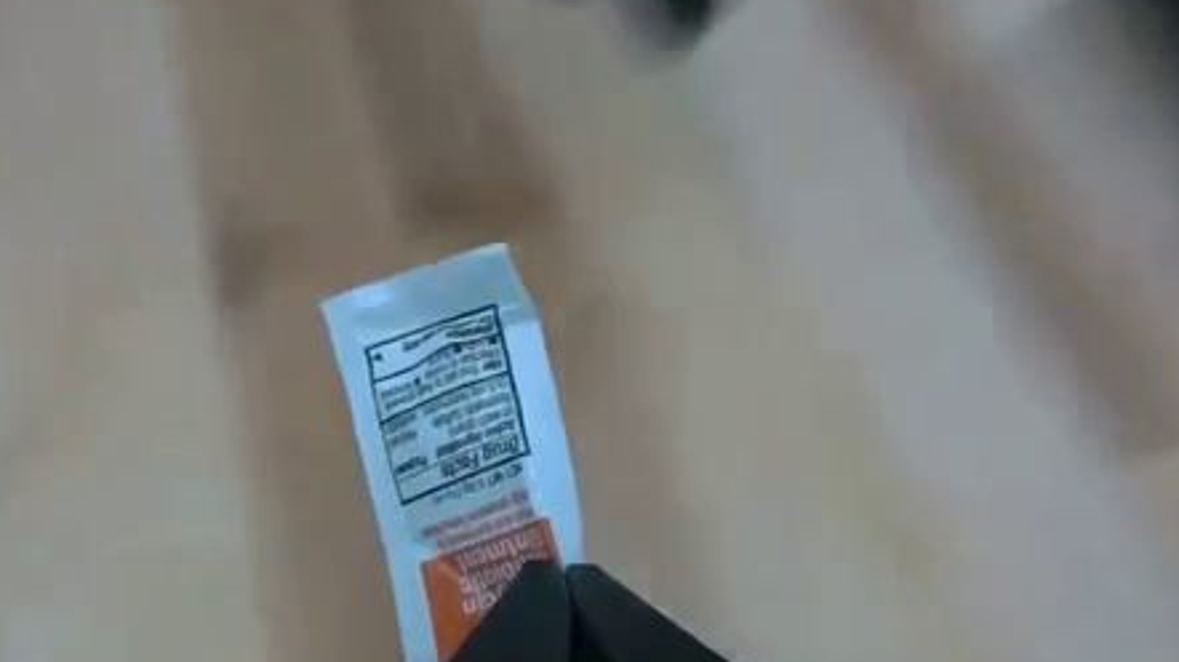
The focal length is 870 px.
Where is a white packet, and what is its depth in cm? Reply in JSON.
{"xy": [436, 329], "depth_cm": 12.3}
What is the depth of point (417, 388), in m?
0.121
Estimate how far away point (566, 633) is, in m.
0.085
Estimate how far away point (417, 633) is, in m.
0.117
